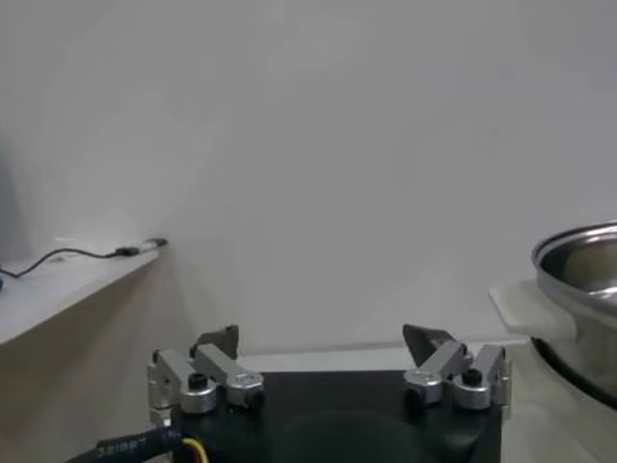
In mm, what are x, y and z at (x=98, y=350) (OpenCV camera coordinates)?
(-397, 224, 765)

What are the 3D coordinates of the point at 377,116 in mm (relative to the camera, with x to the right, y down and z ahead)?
(103, -172, 621)

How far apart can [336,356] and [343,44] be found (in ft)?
1.583

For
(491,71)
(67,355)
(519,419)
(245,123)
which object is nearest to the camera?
(519,419)

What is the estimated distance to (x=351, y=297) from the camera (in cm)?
68.0

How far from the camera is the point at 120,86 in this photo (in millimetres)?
671

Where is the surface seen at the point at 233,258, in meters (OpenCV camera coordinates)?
(-0.128, 0.046, 0.695)

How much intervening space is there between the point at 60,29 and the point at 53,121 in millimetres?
150

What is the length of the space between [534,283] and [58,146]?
745mm

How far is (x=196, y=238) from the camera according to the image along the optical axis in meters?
0.698

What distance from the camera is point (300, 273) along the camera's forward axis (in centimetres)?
68.4

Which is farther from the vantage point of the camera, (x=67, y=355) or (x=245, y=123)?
(x=67, y=355)

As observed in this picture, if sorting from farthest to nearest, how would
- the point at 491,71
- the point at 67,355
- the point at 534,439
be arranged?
the point at 67,355
the point at 491,71
the point at 534,439

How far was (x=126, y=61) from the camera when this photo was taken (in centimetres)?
66.3

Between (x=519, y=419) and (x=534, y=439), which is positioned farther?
(x=519, y=419)

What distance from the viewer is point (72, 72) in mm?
679

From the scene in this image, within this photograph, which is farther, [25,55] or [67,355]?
[67,355]

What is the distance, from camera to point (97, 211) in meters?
0.715

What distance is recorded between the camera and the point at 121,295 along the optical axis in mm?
738

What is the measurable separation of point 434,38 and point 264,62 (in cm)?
25.0

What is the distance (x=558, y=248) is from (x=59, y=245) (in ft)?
2.528

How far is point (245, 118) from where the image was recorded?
2.135 ft

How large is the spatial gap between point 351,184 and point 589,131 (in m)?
0.342
